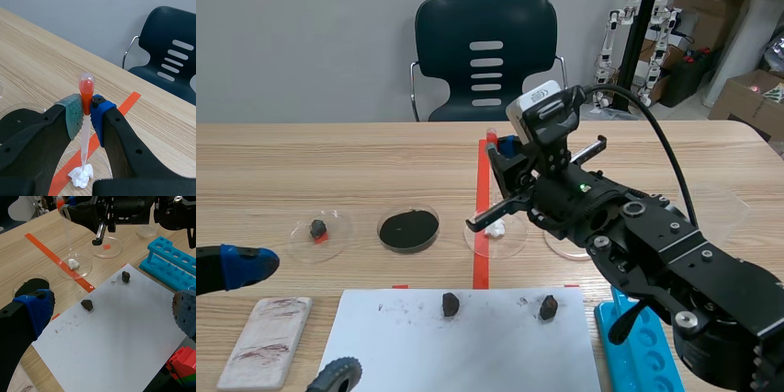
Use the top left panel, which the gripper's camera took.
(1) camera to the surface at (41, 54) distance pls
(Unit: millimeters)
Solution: ~441 millimeters
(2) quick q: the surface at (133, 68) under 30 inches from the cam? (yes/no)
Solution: No
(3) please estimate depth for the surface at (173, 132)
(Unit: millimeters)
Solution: ~300 millimeters
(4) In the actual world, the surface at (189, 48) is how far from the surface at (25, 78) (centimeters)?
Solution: ~81.7 centimeters
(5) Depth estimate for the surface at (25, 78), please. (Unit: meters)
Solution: ~0.356 meters
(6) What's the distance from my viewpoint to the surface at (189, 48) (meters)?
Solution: ~0.814 meters
